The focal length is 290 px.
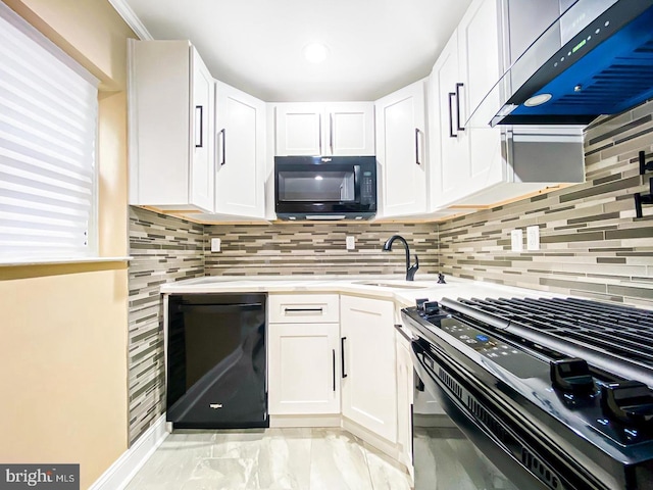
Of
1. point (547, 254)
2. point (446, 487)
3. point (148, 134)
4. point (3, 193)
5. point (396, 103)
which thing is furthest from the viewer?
point (396, 103)

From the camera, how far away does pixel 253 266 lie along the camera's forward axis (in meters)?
2.36

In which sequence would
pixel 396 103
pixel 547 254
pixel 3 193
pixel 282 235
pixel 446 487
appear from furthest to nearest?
pixel 282 235 > pixel 396 103 > pixel 547 254 > pixel 3 193 > pixel 446 487

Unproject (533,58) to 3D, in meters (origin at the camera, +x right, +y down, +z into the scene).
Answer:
(0.56, -0.50, 0.77)

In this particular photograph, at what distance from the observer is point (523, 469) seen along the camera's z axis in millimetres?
426

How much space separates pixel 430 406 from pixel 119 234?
1570 millimetres

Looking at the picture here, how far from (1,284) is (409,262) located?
209cm

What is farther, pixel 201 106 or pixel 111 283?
pixel 201 106

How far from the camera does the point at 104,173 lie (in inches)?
56.6

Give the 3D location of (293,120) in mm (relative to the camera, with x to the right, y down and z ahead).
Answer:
(-242, -904, 2090)

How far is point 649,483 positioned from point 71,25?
1.97m

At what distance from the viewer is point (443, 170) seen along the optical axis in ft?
5.38

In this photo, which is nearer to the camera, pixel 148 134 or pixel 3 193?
pixel 3 193

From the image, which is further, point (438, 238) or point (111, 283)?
point (438, 238)

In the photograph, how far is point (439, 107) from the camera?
1.65m

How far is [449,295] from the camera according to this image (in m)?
1.41

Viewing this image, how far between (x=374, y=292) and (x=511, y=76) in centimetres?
111

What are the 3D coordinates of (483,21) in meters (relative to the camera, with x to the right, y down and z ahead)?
(0.63, -0.90, 1.16)

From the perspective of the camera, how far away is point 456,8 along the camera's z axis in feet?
4.73

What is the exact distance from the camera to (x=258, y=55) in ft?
5.76

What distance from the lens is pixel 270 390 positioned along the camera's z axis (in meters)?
1.77

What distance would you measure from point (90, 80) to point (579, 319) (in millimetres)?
2138

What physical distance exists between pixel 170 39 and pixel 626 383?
231 centimetres
